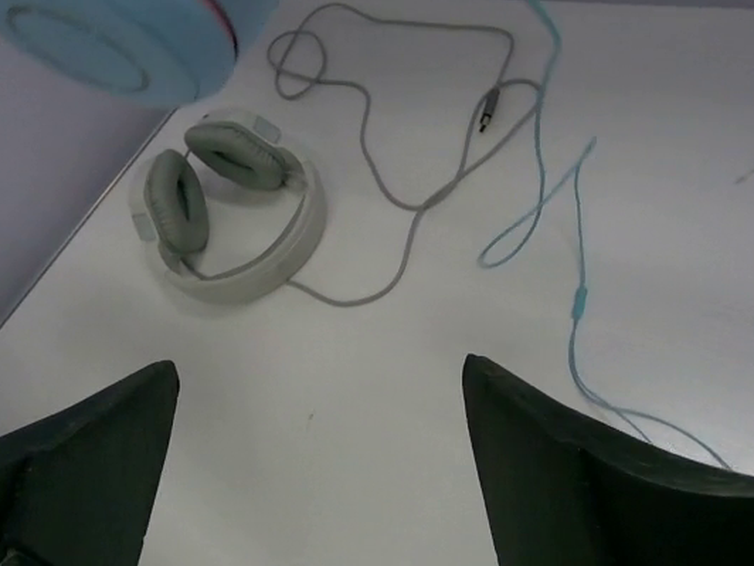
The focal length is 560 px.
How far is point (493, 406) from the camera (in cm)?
12.3
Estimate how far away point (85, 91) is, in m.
0.719
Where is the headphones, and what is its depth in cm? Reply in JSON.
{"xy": [237, 142], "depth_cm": 53.4}
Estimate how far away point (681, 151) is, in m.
0.450
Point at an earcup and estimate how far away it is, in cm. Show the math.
Location: (173, 195)
Edge pixels: (159, 155), (192, 252)
Span in the image = √((192 − 159)² + (252 − 155)²) = 102 px
Actual span ≈ 10.2 cm
Distance = focal length × actual span / span in the image = 560 × 10.2 / 102 = 56.0 cm
